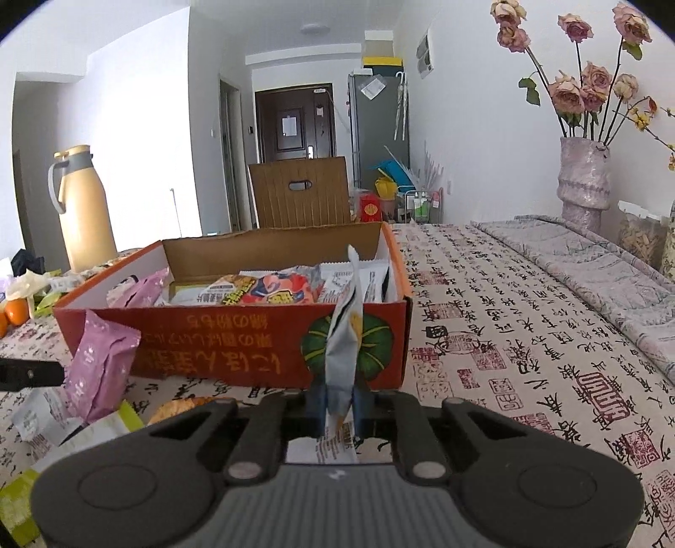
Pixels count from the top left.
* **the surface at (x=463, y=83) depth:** 124 centimetres
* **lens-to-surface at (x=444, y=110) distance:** 161 centimetres
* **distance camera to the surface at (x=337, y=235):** 39 centimetres
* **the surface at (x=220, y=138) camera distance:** 293 centimetres
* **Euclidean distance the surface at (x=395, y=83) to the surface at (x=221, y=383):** 316 centimetres
